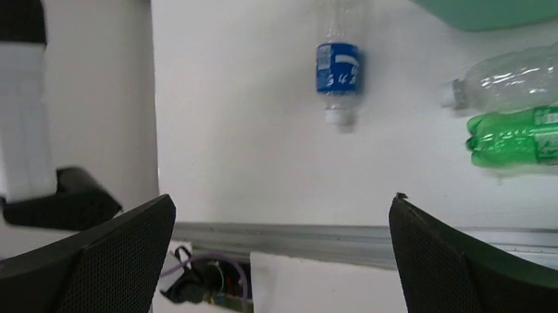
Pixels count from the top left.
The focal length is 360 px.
Q1. If the picture were mirrored top-to-bottom, would the blue-label bottle near (339, 70) then sit nearer the bottom edge than the translucent green bottle near (532, 135)?
[a] yes
[b] no
A1. [a]

Q2. With pixel x increasing to the right, is the image centre's x minus the translucent green bottle near (532, 135)'s x-coordinate positive or negative?
[a] positive
[b] negative
A2. [b]

Q3. If the translucent green bottle near (532, 135) stays put and the blue-label bottle near (339, 70) is nudged so they touch, which way is the blue-label bottle near (339, 70) nudged, left or right, as the camera sees it?
[a] left
[b] right
A3. [b]

Q4. If the items were numbered upward starting from the bottom of the picture, which of the blue-label bottle near (339, 70) or the translucent green bottle near (532, 135) gets the smaller number?
[a] the blue-label bottle
[b] the translucent green bottle
A4. [b]

